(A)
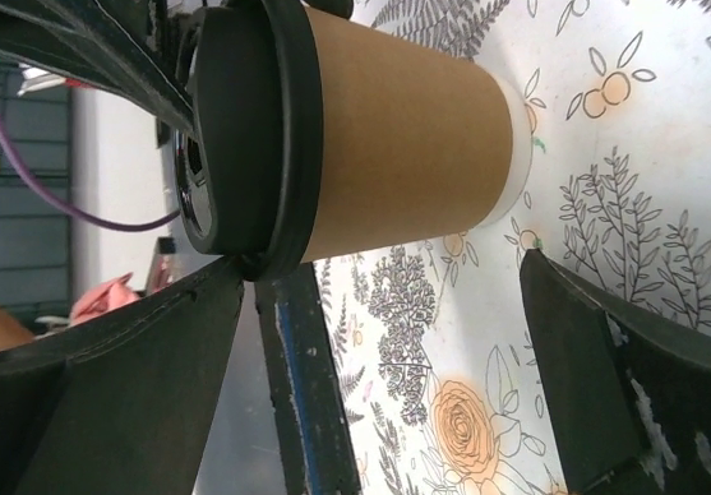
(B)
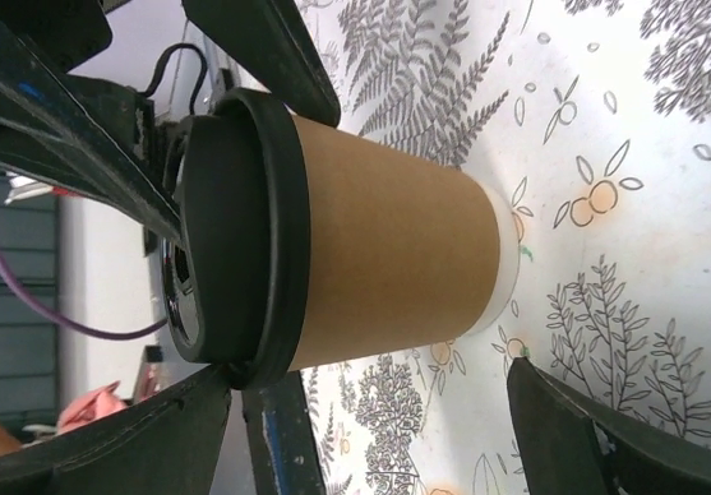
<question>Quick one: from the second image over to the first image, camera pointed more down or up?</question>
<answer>down</answer>
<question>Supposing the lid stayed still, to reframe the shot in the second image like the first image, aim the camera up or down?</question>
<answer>down</answer>
